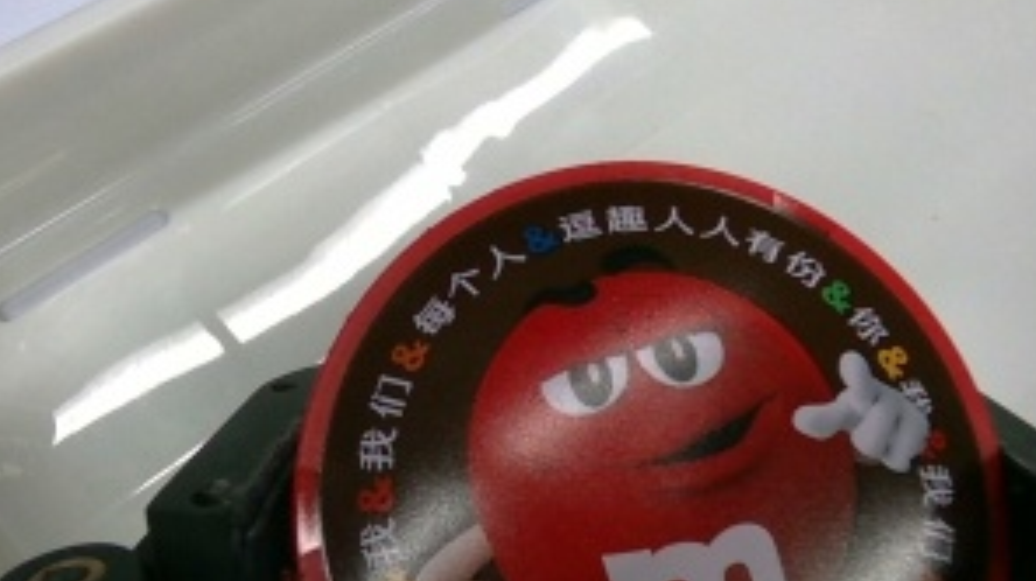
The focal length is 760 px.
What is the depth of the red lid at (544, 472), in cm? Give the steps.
Physical size ≈ 6.3 cm
Edges: (299, 472), (995, 472)
Size in pixels = 995 - 299 = 696 px
Distance from the camera = focal length * physical size / size in pixels = 760 * 6.3 / 696 = 6.9 cm
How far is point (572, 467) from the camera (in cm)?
6.6
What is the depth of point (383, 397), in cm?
6.5
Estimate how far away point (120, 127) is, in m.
0.138
